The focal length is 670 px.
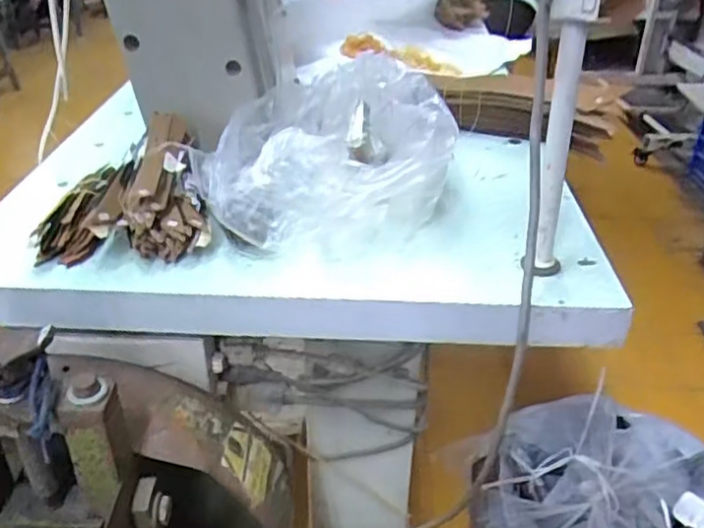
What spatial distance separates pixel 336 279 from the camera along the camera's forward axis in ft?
1.815

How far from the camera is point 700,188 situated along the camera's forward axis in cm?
238.9

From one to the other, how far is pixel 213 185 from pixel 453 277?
250 millimetres

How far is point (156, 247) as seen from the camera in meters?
0.516

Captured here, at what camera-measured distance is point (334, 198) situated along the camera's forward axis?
487 mm

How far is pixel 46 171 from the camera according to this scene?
0.662m

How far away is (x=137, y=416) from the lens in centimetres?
46.2

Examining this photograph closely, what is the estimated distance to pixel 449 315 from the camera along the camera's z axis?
1.607 feet

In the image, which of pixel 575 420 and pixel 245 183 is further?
pixel 575 420

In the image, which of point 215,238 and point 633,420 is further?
point 633,420

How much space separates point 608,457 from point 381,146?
0.639 metres

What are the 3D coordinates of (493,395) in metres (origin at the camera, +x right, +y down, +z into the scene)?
(0.313, 0.291, 1.505)

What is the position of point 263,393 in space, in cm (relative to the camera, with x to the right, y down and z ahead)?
(-8.2, 11.9, 61.8)

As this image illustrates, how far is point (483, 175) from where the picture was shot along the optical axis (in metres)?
0.675

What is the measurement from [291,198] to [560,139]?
192 mm

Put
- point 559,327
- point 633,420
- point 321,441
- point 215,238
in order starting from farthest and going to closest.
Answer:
point 633,420
point 321,441
point 215,238
point 559,327

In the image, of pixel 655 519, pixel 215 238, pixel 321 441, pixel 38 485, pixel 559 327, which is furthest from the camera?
pixel 655 519

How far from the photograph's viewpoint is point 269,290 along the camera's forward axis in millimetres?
546

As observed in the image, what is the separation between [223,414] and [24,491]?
0.476 ft

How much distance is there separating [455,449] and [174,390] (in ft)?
2.425

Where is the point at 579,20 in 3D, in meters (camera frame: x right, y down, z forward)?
(0.140, -0.150, 0.421)

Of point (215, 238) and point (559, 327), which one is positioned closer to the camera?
point (559, 327)

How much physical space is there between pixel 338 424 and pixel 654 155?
7.333 feet
